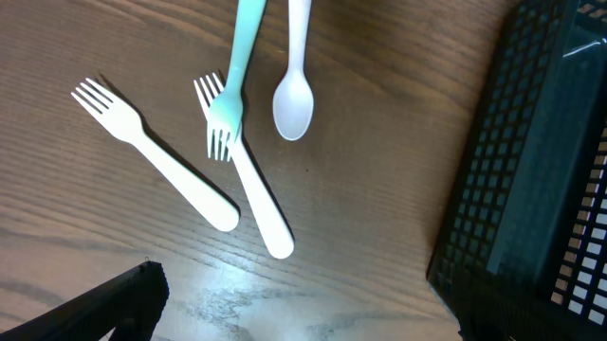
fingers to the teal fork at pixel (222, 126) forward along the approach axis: 16 cm
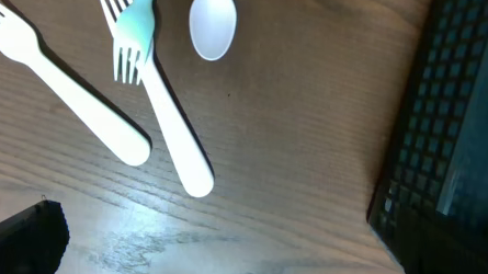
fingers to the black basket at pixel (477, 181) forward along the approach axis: 15 cm
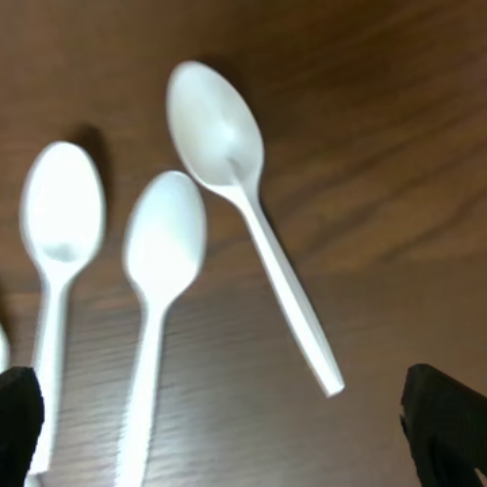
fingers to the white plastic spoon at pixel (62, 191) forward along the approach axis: 13 cm
